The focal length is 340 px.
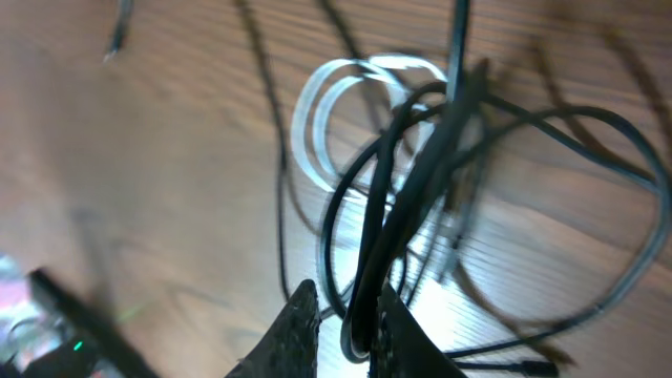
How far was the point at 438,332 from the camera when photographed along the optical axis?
0.758ft

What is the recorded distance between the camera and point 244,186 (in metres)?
0.292

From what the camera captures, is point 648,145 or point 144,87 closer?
point 648,145

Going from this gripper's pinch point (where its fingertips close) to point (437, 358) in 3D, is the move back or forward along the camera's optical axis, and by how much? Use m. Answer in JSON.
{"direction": "back", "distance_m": 0.040}

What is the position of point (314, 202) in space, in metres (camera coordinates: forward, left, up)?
(0.258, 0.014, -0.011)

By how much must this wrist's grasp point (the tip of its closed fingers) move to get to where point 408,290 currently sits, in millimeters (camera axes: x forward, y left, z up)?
(140, -53, -36)

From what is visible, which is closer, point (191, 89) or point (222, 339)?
point (191, 89)

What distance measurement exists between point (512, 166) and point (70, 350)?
0.622 m

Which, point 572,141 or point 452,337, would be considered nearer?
point 572,141

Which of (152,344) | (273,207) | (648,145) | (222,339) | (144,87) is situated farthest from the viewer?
(152,344)

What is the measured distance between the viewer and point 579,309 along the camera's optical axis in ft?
0.602

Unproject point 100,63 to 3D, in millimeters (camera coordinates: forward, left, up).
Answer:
(358, 247, 132)

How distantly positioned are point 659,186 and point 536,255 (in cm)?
6.3

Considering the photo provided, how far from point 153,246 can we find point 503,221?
1.196 feet

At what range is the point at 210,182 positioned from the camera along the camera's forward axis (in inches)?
12.31

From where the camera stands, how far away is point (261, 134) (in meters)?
0.268

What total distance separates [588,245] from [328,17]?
0.650ft

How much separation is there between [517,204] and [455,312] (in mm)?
83

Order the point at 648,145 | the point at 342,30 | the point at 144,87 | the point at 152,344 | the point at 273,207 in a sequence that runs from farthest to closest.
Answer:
the point at 152,344
the point at 144,87
the point at 273,207
the point at 342,30
the point at 648,145

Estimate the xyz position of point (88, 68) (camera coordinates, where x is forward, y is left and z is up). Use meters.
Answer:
(0.371, 0.269, 0.131)

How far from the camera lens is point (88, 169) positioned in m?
0.427

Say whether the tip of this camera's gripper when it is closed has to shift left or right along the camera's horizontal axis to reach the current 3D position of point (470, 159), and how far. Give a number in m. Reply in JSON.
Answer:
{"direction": "right", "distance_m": 0.079}

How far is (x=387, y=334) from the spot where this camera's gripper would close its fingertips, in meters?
0.032

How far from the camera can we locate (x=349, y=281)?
258mm

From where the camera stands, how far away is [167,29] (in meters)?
0.294

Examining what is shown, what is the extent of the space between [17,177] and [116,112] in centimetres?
35.1

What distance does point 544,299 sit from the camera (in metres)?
0.191
